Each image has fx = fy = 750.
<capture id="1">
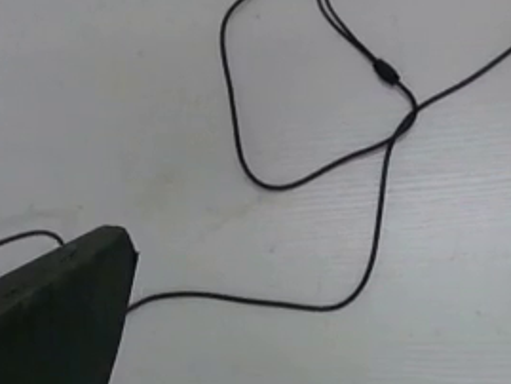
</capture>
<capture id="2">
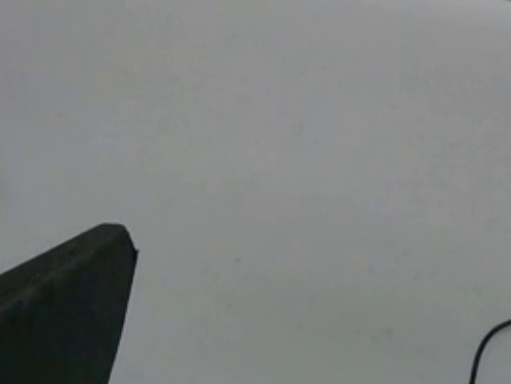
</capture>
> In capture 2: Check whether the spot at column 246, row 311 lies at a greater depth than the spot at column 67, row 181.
no
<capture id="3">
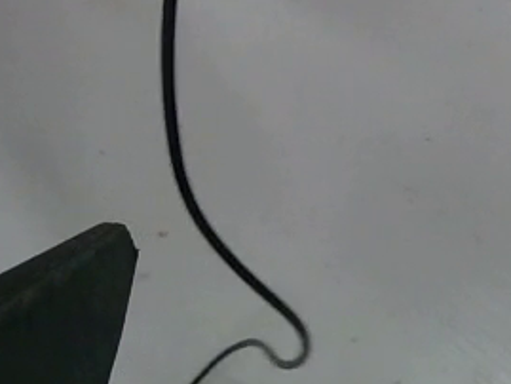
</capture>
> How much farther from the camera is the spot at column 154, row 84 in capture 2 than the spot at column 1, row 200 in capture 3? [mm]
174
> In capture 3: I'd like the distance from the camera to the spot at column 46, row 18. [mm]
537
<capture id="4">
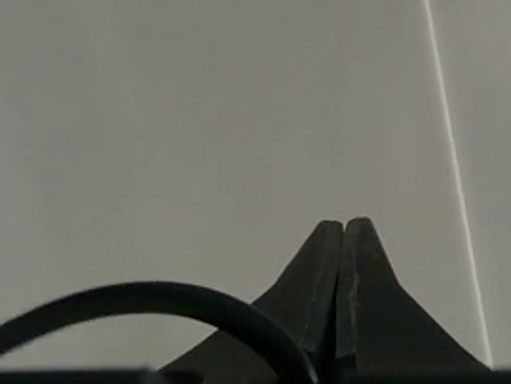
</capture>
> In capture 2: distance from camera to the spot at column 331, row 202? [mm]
562
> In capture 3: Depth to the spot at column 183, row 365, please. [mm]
425
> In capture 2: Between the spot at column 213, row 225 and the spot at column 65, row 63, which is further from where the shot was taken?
spot at column 65, row 63
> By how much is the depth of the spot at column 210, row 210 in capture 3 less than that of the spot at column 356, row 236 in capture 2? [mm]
83
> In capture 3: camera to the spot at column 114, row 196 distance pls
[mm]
473
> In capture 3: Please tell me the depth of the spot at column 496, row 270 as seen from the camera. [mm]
412
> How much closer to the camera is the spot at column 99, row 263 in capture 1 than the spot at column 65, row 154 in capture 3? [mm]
353
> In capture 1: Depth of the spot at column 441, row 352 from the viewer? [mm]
475
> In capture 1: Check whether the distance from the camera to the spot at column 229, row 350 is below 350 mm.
no
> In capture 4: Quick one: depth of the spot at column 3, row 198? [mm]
619
